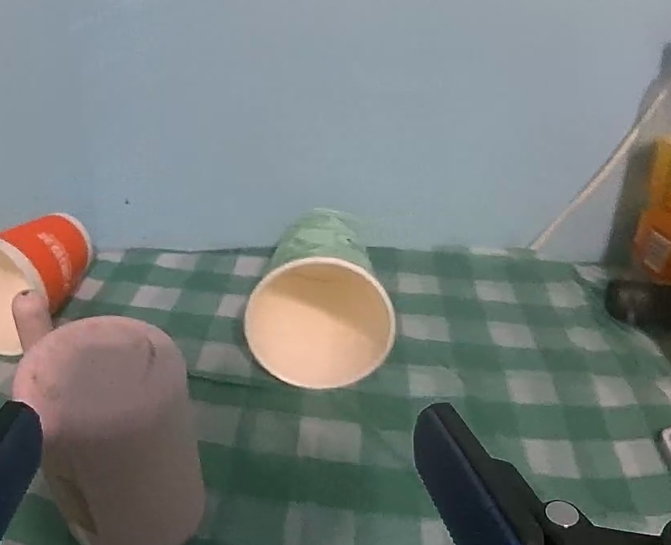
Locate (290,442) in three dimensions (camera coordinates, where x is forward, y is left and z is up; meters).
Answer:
(0.262, 0.022, -0.093)

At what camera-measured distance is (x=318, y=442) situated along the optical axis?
0.265 meters

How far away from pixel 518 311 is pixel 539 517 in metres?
0.336

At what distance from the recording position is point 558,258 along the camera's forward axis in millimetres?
464

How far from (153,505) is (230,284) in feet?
0.775

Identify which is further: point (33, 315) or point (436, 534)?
point (436, 534)

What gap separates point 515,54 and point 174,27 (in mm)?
274

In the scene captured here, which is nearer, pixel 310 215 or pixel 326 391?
pixel 326 391

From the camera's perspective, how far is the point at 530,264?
0.448 metres

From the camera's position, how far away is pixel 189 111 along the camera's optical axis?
0.372 m

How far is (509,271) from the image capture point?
43.6 centimetres

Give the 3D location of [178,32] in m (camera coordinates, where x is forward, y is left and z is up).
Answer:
(0.338, 0.113, 0.186)

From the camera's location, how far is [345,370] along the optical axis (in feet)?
1.002

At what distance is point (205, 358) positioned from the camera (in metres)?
0.313

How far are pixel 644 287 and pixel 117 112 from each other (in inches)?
18.55

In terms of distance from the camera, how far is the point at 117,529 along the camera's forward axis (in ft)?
0.555

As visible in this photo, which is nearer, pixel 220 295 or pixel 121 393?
pixel 121 393

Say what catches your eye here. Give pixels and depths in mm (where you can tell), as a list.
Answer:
- green paper cup (319, 309): 350 mm
- orange paper cup (16, 281)
- pink mug (121, 446): 149 mm
